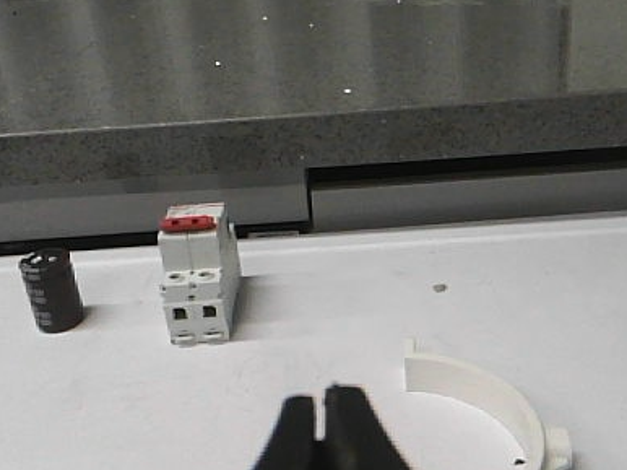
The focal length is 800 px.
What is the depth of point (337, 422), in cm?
10.2
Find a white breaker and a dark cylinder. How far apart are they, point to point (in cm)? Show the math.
White breaker: pixel (197, 233), depth ~ 46.4 cm
Dark cylinder: pixel (46, 270), depth ~ 48.5 cm
Difference in the image plane ~ 9.7 cm
Depth difference = 48.5 - 46.4 = 2.1 cm
Straight-line distance = sqrt(difference in the image plane**2 + depth difference**2) = sqrt(9.7**2 + 2.1**2) = 9.9 cm
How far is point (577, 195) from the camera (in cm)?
58.6
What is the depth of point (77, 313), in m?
0.509
